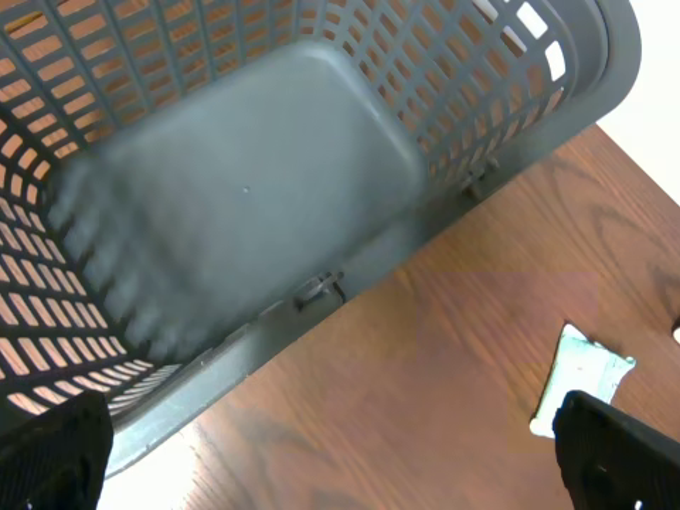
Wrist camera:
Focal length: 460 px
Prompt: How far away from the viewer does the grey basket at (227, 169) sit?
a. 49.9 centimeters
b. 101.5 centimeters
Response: a

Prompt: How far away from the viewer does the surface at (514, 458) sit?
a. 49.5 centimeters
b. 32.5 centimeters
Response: a

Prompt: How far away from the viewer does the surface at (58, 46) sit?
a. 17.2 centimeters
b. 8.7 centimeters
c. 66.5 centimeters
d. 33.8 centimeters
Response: d

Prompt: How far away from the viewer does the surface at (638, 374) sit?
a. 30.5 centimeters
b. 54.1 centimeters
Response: b

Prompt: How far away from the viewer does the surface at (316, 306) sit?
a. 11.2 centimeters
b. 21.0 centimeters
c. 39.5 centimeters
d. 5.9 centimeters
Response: b

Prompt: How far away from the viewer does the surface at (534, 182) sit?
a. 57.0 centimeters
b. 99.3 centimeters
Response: a

